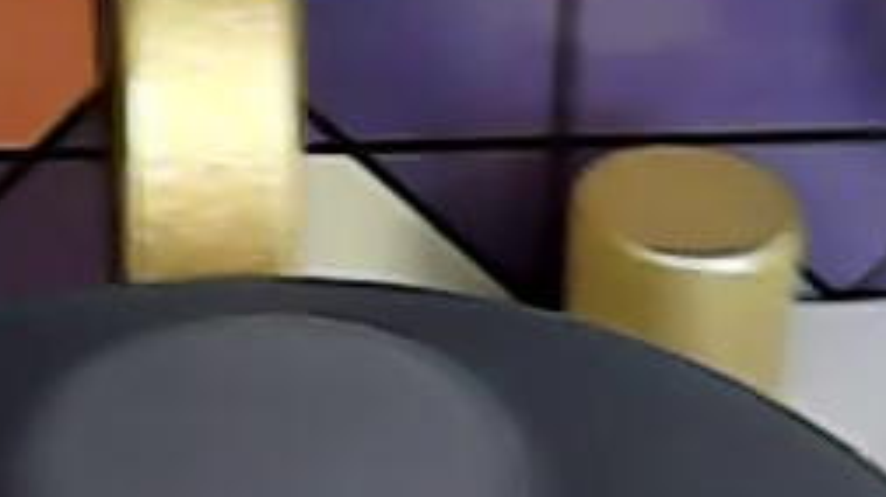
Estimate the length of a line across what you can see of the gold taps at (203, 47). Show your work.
Physical size ≈ 1.5 cm
Edge pixels: (116, 50), (298, 45)
Size in the image = √((298 − 116)² + (50 − 45)²) = 182 px
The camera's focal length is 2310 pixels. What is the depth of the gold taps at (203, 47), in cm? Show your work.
Depth = focal length × physical size ÷ size in the image = 2310 × 1.5 ÷ 182 = 19.0 cm
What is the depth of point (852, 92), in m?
0.276
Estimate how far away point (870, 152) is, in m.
0.281
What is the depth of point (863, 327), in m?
0.293
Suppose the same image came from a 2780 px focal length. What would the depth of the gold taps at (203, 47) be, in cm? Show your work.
Depth = focal length × physical size ÷ size in the image = 2780 × 1.5 ÷ 182 = 22.9 cm
